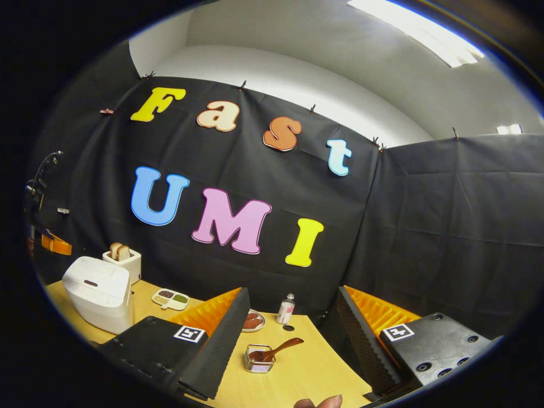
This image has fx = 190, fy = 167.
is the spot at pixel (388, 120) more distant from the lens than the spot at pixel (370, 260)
Yes
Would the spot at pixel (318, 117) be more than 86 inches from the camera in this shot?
No
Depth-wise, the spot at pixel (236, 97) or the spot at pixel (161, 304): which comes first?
spot at pixel (161, 304)
